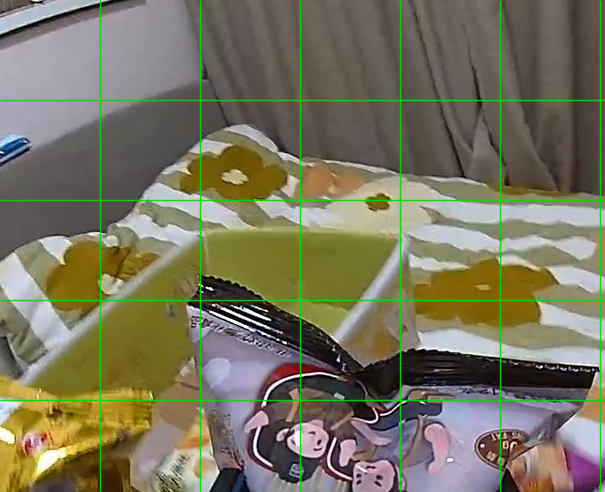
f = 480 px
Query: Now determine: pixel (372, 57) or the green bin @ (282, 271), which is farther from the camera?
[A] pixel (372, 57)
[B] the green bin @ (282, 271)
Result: A
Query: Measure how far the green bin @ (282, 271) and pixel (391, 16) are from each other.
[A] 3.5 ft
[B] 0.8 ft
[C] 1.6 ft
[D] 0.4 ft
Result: A
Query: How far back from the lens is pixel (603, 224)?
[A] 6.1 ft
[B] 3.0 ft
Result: B
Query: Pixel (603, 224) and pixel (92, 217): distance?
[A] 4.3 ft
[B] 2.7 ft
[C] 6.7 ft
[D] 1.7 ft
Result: A
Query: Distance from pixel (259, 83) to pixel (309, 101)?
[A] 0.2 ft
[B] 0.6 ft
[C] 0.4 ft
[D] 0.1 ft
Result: B
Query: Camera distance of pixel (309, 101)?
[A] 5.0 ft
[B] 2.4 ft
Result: A
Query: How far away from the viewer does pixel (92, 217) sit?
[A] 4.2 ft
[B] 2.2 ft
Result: A
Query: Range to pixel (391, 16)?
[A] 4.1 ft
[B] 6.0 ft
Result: A
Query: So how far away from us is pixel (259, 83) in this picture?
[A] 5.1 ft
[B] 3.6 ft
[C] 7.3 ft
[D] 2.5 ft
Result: A
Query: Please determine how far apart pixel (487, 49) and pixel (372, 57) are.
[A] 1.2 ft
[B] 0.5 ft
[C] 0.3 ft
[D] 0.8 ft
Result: A
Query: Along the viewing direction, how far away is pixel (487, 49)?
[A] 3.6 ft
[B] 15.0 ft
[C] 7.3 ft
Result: A
